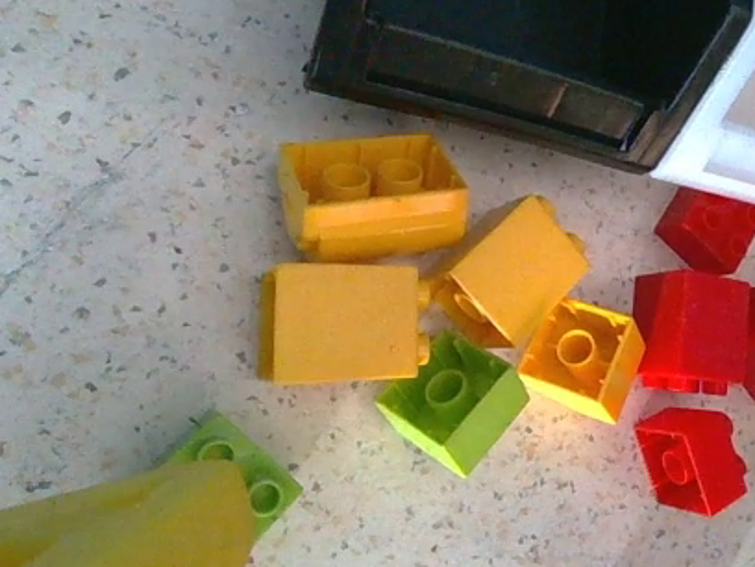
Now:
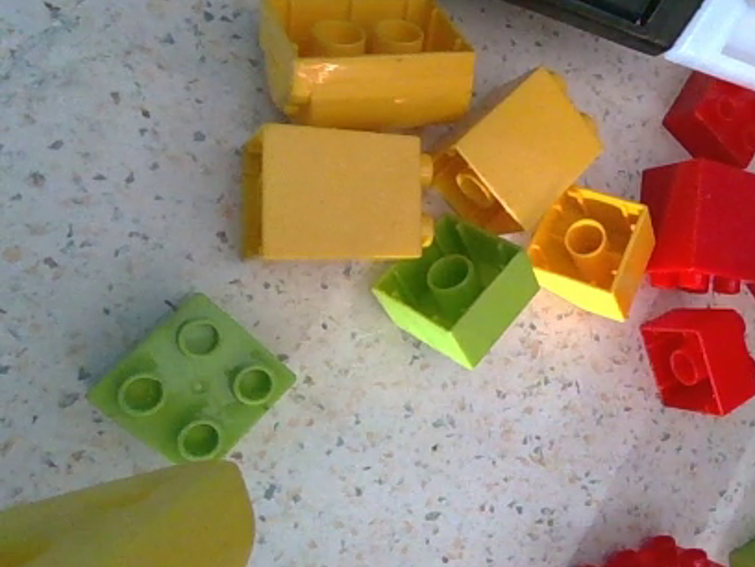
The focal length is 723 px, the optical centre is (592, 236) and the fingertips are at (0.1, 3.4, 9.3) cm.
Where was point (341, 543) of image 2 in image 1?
out of view
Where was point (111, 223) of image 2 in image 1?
[145, 349]
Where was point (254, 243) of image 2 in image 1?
[267, 368]
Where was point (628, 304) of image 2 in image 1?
[619, 407]
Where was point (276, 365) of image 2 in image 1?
[284, 479]
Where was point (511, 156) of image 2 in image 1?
[502, 278]
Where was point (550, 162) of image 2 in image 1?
[539, 281]
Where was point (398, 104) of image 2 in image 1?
[399, 236]
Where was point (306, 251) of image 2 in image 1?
[312, 376]
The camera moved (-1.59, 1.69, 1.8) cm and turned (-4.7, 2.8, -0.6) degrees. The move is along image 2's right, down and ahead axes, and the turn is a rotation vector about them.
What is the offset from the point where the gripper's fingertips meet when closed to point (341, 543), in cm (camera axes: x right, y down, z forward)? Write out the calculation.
Same point in image 1: out of view, so can't triangulate
Depth ≈ 19.9 cm
Right of the camera = (x − centre x) × depth ÷ focal length = (341 − 592) × 19.9 ÷ 723 = -6.9 cm
Down from the camera = (y − centre y) × depth ÷ focal length = (543 − 236) × 19.9 ÷ 723 = 8.4 cm
From the fingertips = (right, down, depth) − fingertips = (-6.9, 8.4, 19.9) − (0.1, 3.4, 9.3) = (-7.0, 5.0, 10.6) cm
Would closing now pinch that exact spot? no
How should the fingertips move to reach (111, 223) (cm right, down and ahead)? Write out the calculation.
Same point in image 1: (145, 349)
Lens distortion: small
Without the rotation = (145, 349) rotated by (4.7, -2.8, 0.6) degrees = (98, 287)
Parallax in y = 287 − 223 = 64 px
Pixels from centre = 287 − 236 = 51 px
Depth = (focal length × move down − pixels from centre × move ahead) ÷ parallax = (723 × 1.69 − 51 × 1.8) ÷ 64 = (1221.87 − 91.8) ÷ 64 = 1130.07 ÷ 64 = 17.7 cm
Right of the camera = (x − centre x) × depth ÷ focal length = (111 − 592) × 17.7 ÷ 723 = -11.8 cm
Down from the camera = (y − centre y) × depth ÷ focal length = (223 − 236) × 17.7 ÷ 723 = -0.3 cm
From the fingertips = (right, down, depth) − fingertips = (-11.8, -0.3, 17.7) − (0.1, 3.4, 9.3) = (-11.9, -3.7, 8.4) cm
Would closing now pinch that exact spot? no
